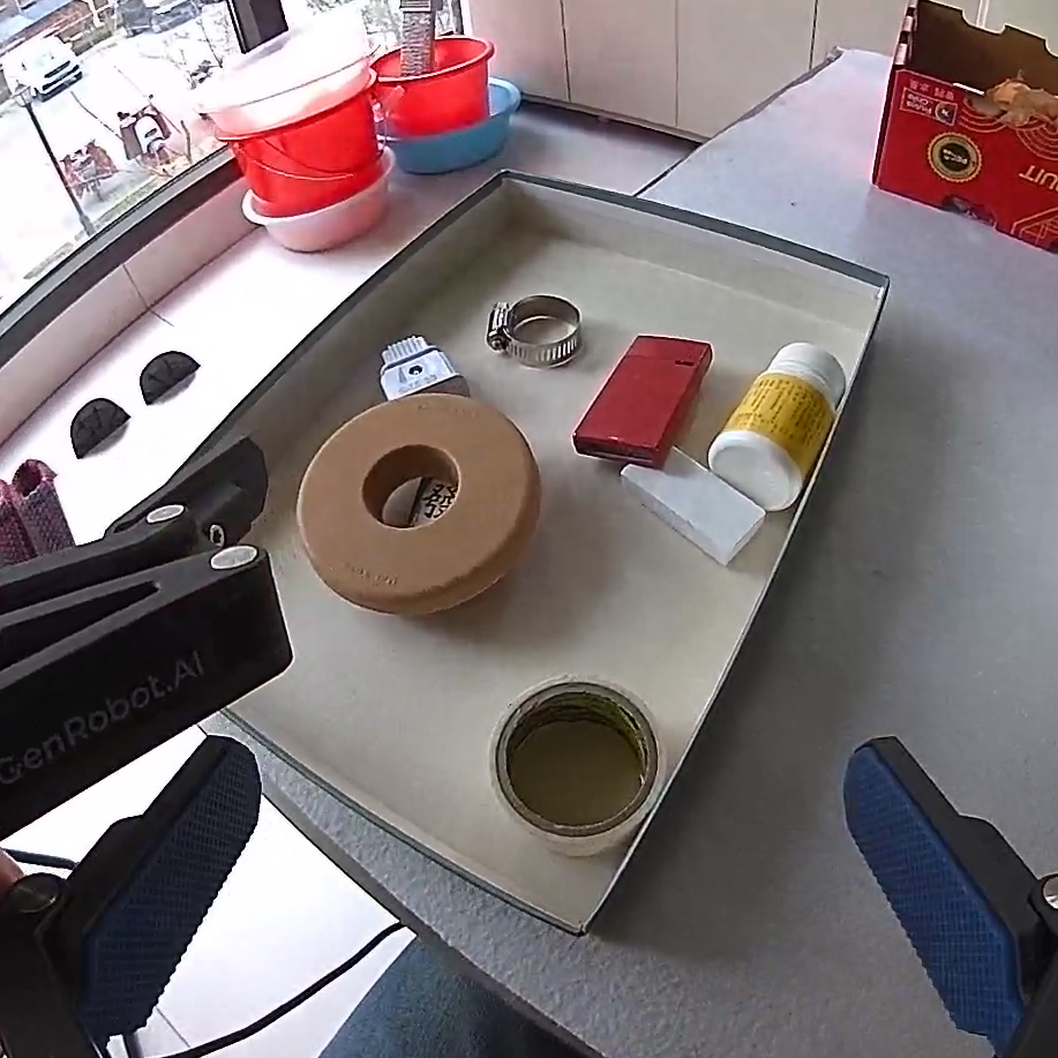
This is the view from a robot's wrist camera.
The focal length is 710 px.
Q1. To put the yellow-labelled bottle at column 771, row 443 on the opposite side of the tan tape roll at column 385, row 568 in the camera's view, should it be moved right or left?
A1. Left.

Q2. If the gripper were lined up over the yellow-labelled bottle at column 771, row 443 but meant to reach the tan tape roll, which way should it shift in the image, right or left?
A2. Left.

